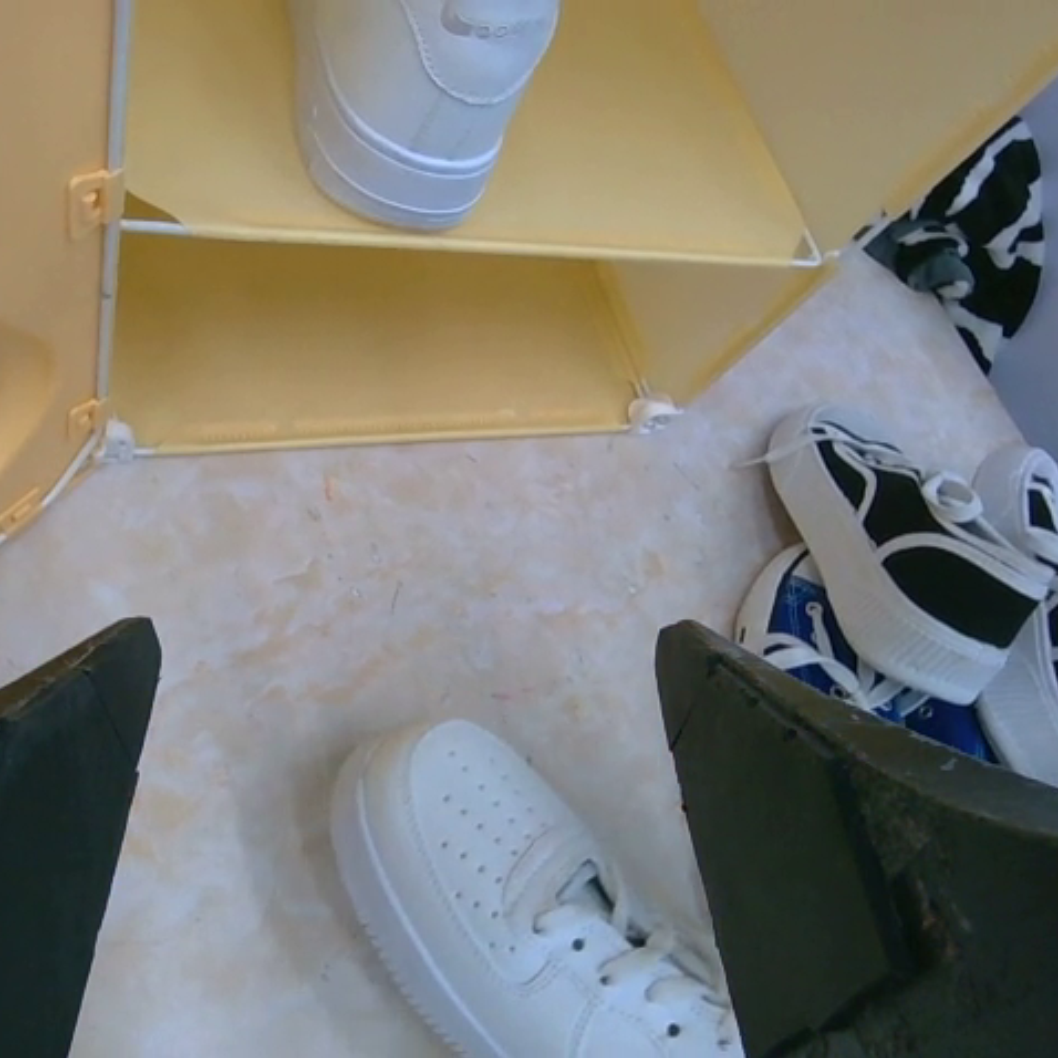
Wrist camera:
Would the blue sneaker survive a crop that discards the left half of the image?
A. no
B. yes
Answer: B
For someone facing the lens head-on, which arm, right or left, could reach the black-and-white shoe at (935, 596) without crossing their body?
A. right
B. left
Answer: B
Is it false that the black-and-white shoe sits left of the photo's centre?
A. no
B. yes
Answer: B
